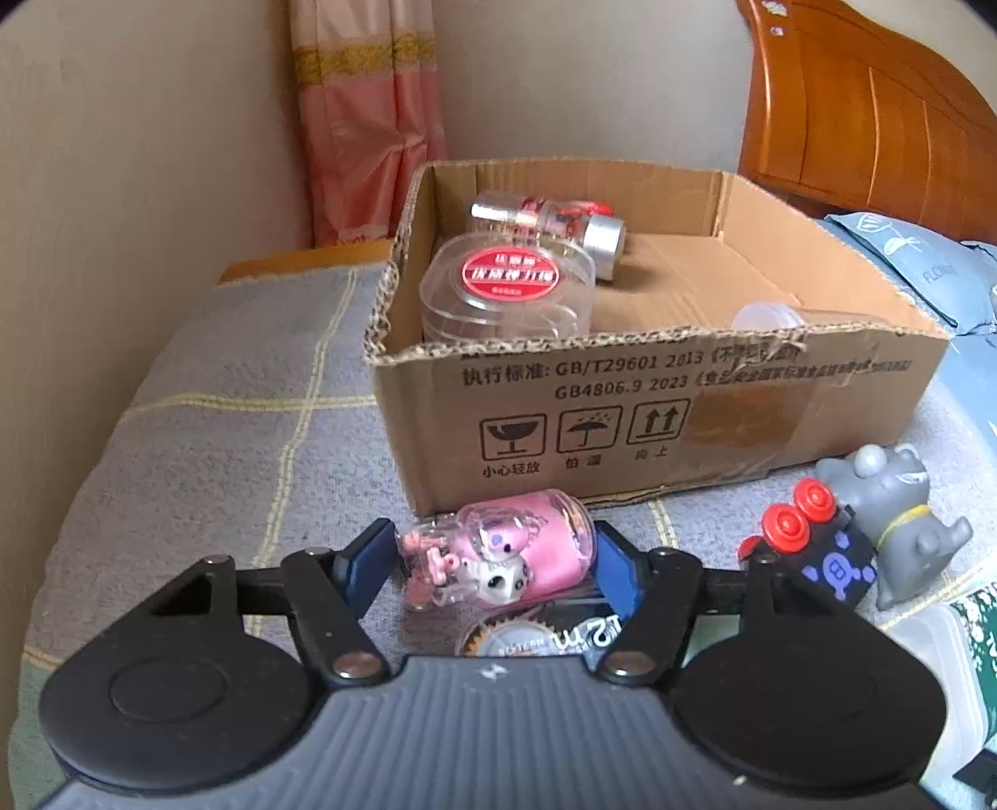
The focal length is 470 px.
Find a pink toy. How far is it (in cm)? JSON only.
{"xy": [524, 546], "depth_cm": 13.1}
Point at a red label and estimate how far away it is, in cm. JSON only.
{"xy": [496, 274], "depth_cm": 19.5}
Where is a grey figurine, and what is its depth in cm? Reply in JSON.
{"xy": [884, 485], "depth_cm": 13.6}
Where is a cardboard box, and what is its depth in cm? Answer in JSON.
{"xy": [662, 400], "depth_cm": 14.1}
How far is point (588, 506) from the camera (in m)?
0.18
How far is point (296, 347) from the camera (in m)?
0.26
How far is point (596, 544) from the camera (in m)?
0.13
